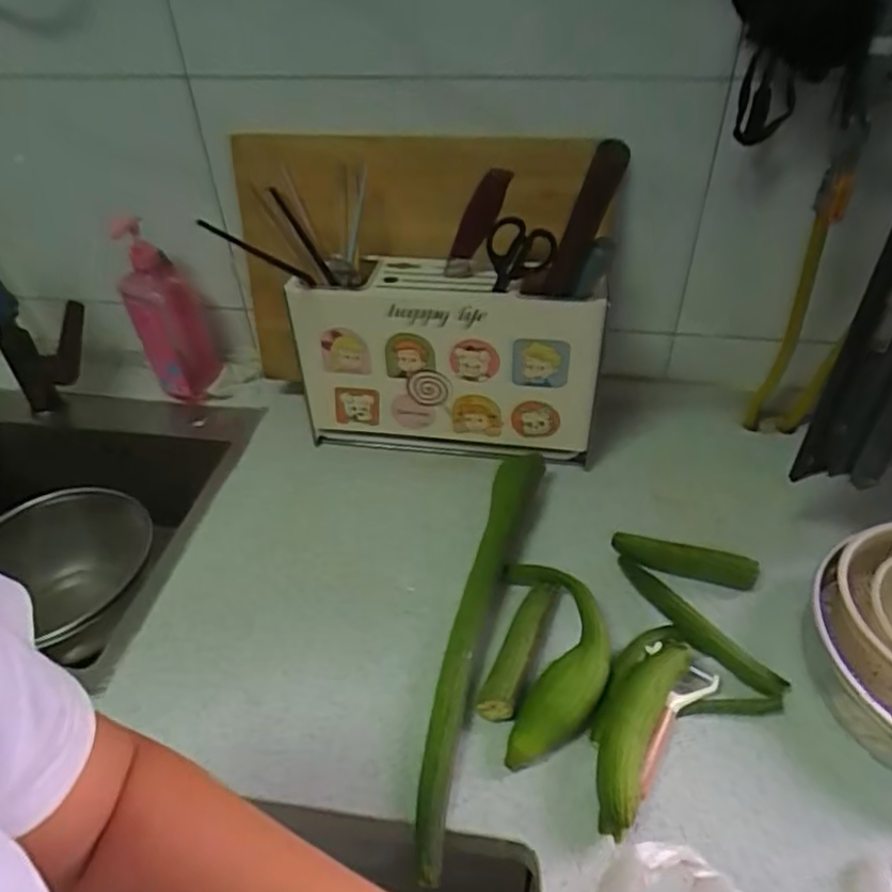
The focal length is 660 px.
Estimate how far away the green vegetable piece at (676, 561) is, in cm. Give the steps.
Edge pixels: (611, 542), (758, 577)
Actual size: about 15.8 cm
Apparent size = sqrt((758 - 611)^2 + (577 - 542)^2) = 151 px
Depth = focal length * actual size / apparent size = 660 * 15.8 / 151 = 69.1 cm
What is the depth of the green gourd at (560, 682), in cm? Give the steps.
Edge pixels: (527, 564), (524, 768)
Actual size: about 18.8 cm
Apparent size = sqrt((527 - 524)^2 + (768 - 564)^2) = 204 px
Depth = focal length * actual size / apparent size = 660 * 18.8 / 204 = 60.8 cm
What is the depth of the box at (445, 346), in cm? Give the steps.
Edge pixels: (290, 328), (602, 350)
Actual size: about 38.0 cm
Apparent size = sqrt((602 - 290)^2 + (350 - 328)^2) = 313 px
Depth = focal length * actual size / apparent size = 660 * 38.0 / 313 = 80.1 cm
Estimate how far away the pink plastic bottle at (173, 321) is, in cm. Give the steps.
Edge pixels: (117, 220), (205, 397)
Actual size: about 26.7 cm
Apparent size = sqrt((205 - 117)^2 + (397 - 220)^2) = 198 px
Depth = focal length * actual size / apparent size = 660 * 26.7 / 198 = 89.0 cm
